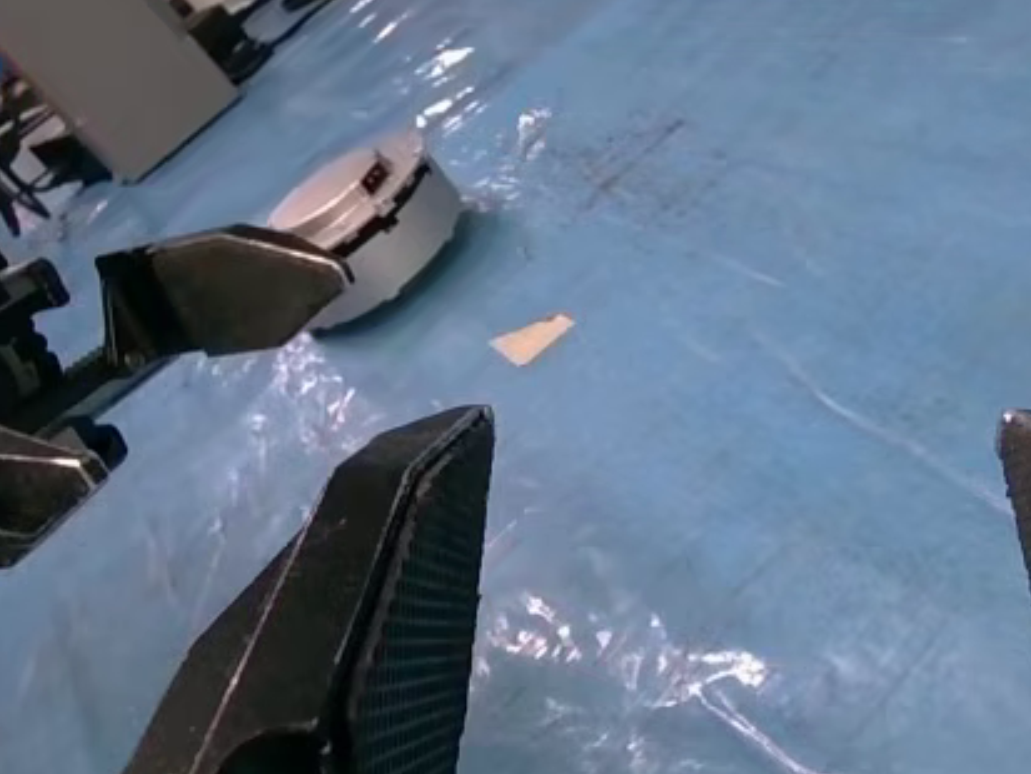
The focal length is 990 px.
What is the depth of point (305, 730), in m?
0.06
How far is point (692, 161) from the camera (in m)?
0.38
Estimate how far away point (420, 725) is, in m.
0.07
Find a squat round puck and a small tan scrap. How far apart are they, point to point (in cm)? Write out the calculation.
Squat round puck: pixel (370, 223), depth ~ 39.1 cm
Small tan scrap: pixel (525, 338), depth ~ 34.6 cm
Offset across the image ~ 8.1 cm
Depth offset = 39.1 - 34.6 = 4.5 cm
Distance = sqrt(offset across the image**2 + depth offset**2) = sqrt(8.1**2 + 4.5**2) = 9.3 cm
